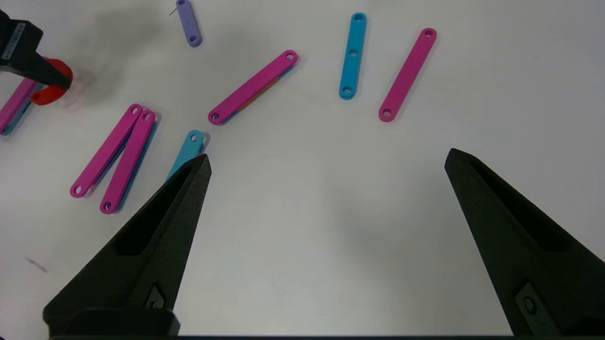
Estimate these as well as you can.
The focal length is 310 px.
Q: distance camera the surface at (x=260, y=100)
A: 36.3 centimetres
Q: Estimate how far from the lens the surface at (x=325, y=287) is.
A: 28.6 centimetres
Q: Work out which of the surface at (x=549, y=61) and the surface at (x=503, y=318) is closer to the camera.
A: the surface at (x=503, y=318)
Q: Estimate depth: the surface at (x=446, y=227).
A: 28.7 centimetres
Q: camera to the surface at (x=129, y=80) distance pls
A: 40.5 centimetres
